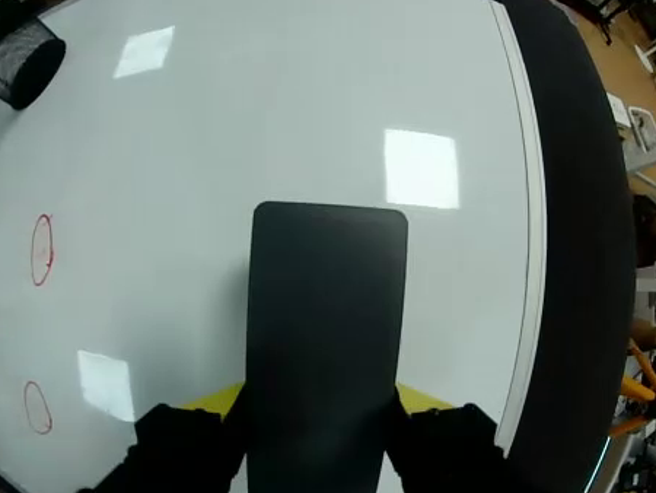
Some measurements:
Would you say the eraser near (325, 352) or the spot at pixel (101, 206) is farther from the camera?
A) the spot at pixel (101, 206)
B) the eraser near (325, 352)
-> A)
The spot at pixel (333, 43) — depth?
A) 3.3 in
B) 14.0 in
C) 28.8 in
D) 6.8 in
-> D)
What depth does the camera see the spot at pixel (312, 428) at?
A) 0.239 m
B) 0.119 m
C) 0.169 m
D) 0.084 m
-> D)
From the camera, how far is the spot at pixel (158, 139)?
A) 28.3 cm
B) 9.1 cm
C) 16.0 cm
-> C)
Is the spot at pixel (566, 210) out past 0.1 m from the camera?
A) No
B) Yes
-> B)
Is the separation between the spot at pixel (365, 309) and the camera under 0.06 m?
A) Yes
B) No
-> B)
